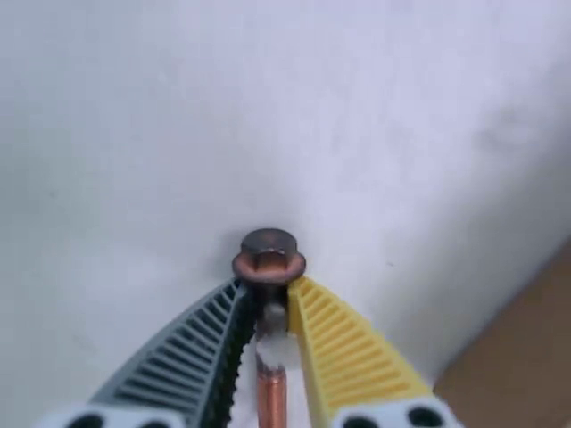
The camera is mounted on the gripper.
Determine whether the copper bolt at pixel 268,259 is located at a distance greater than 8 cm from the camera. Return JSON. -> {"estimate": true}
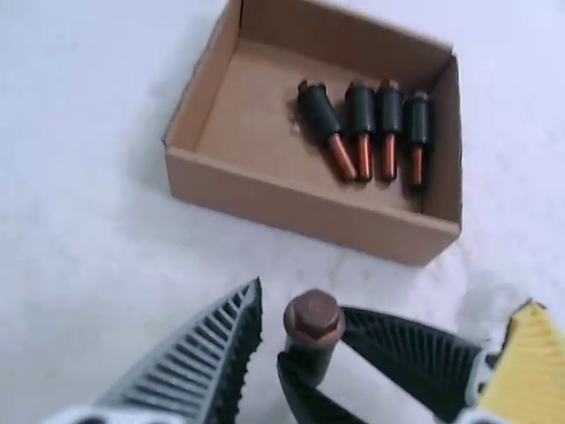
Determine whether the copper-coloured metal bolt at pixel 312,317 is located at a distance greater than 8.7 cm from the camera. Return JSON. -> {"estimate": true}
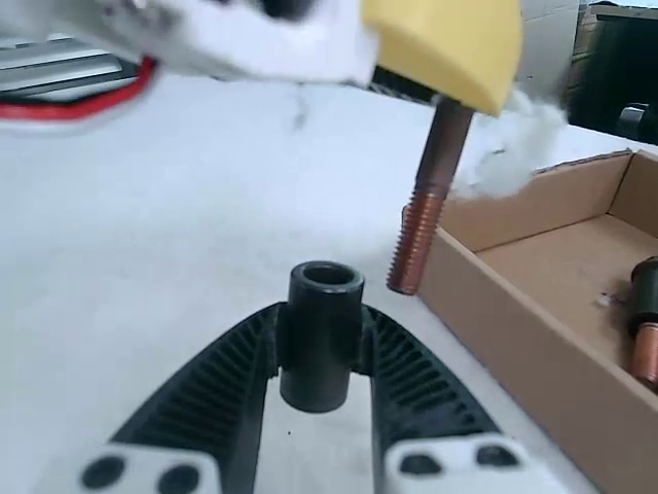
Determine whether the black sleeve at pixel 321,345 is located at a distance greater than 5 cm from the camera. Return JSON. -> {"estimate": true}
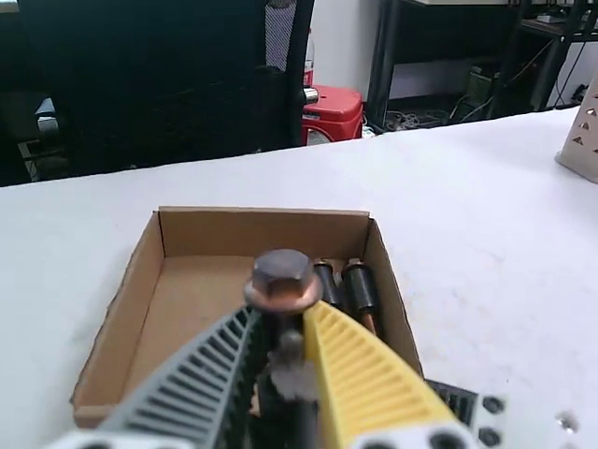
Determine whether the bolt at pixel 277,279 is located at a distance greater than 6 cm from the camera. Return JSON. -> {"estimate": true}
